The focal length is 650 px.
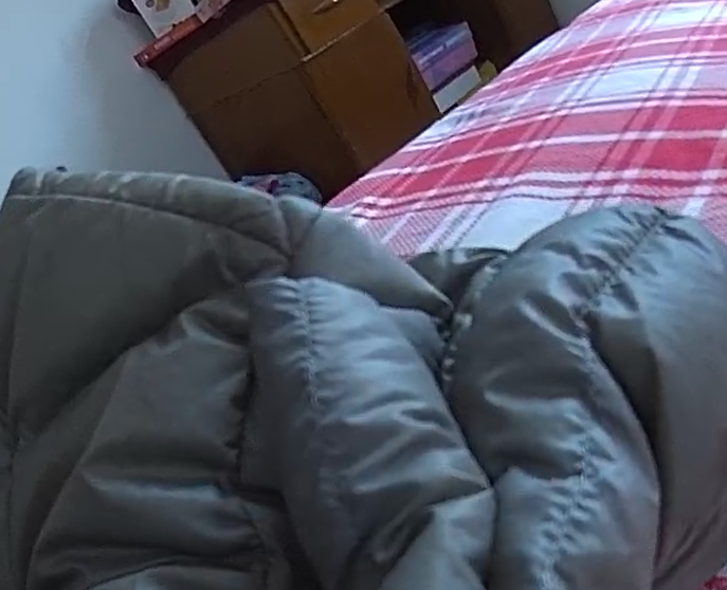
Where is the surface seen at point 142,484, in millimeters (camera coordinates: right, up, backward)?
(-52, -41, -138)

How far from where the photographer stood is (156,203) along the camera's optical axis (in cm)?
16.8

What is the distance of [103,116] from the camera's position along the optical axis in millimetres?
1677

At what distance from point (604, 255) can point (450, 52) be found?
1832 millimetres

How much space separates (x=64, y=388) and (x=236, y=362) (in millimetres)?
59

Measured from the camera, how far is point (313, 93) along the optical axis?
148.7 cm

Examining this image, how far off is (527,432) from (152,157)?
6.088ft

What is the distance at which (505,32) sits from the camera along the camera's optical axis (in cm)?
195.1

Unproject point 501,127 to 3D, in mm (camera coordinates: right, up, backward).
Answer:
(85, 113, -411)

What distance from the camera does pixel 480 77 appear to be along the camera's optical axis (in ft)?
6.416

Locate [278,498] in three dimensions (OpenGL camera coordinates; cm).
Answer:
(-1.9, -4.3, -13.3)

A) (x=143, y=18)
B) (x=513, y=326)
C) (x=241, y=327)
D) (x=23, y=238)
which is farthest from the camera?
(x=143, y=18)

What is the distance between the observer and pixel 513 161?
1.142ft

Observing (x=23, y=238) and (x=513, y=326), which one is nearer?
(x=513, y=326)

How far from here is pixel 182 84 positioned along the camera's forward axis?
1.756m

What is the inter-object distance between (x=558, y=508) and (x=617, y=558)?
0.47 inches

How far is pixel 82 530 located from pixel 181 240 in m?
0.075

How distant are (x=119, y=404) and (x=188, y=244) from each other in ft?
0.139

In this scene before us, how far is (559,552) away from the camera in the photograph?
0.275ft

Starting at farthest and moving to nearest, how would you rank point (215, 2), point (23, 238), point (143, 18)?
point (143, 18)
point (215, 2)
point (23, 238)

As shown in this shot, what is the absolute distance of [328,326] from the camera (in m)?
0.130

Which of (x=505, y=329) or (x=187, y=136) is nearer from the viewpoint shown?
(x=505, y=329)

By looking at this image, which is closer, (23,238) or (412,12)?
(23,238)
